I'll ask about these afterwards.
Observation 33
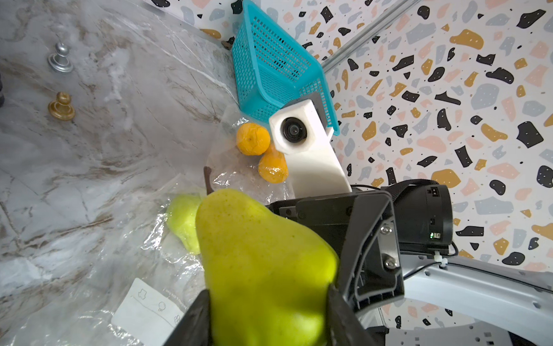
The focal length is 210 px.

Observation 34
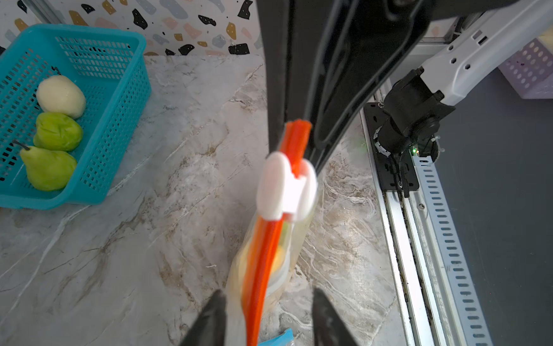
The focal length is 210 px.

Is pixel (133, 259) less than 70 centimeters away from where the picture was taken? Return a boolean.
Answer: true
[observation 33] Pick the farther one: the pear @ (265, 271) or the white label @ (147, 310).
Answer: the white label
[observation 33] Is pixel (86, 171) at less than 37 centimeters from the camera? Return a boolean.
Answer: true
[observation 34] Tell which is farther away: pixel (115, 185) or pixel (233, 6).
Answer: pixel (233, 6)
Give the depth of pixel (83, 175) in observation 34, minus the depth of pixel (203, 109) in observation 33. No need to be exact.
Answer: -11 centimeters
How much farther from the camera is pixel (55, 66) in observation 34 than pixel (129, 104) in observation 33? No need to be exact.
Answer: 13 centimeters
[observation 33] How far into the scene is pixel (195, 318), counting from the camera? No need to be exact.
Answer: approx. 7 centimeters
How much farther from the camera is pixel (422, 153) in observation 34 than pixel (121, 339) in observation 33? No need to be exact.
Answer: 22 centimeters
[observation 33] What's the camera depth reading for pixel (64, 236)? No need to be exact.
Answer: approx. 23 centimeters
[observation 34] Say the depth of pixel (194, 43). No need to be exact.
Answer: approx. 59 centimeters
